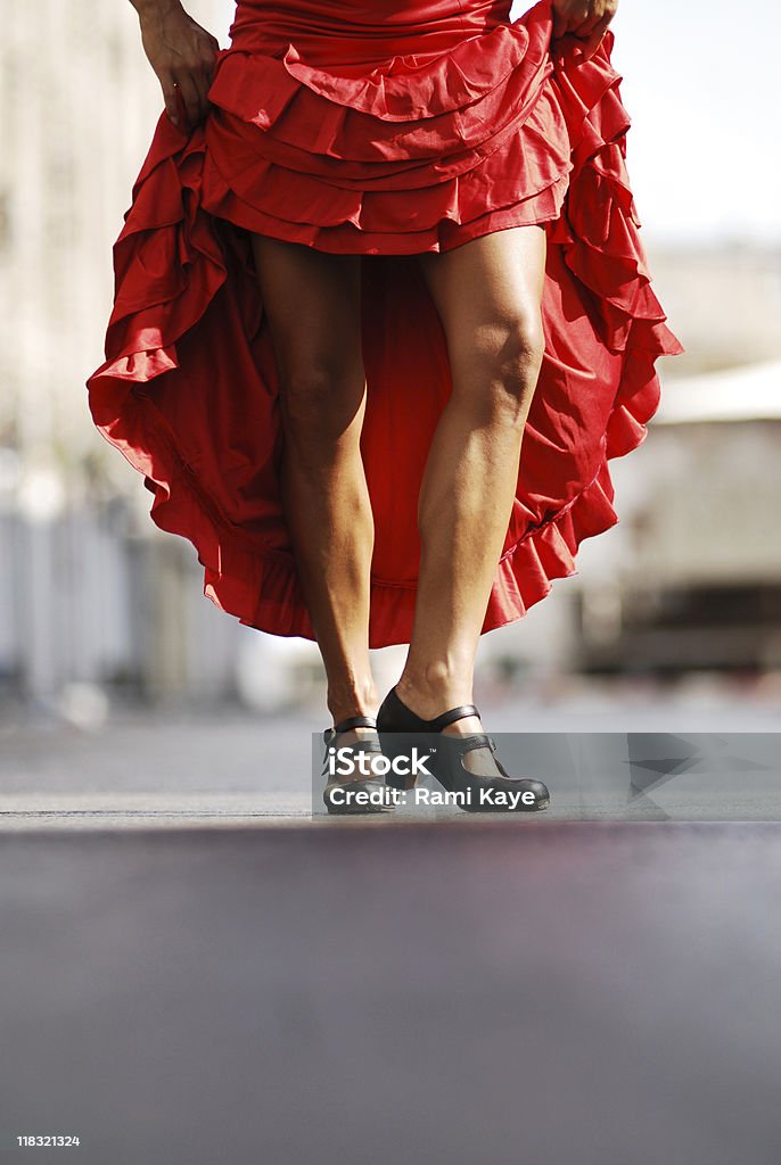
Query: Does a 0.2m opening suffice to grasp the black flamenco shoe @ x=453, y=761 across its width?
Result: Yes.
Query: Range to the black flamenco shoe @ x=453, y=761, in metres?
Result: The range from the camera to the black flamenco shoe @ x=453, y=761 is 2.36m.
